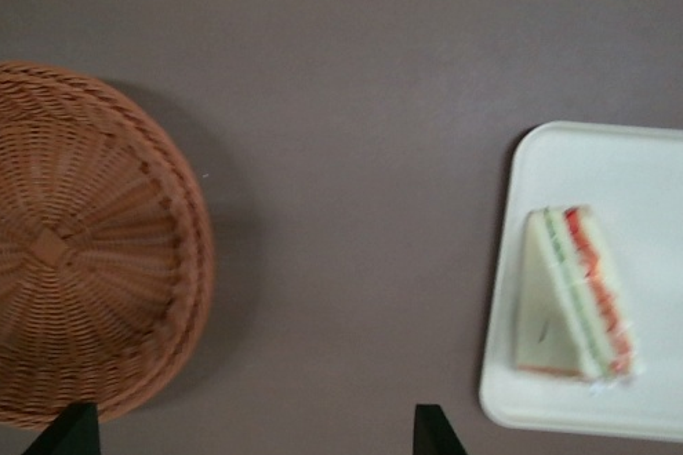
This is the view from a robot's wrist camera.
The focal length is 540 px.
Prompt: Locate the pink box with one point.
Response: I'd need a view that shows the pink box, and this one doesn't.

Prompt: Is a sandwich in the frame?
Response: Yes.

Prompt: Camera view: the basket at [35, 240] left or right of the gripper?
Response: Left.

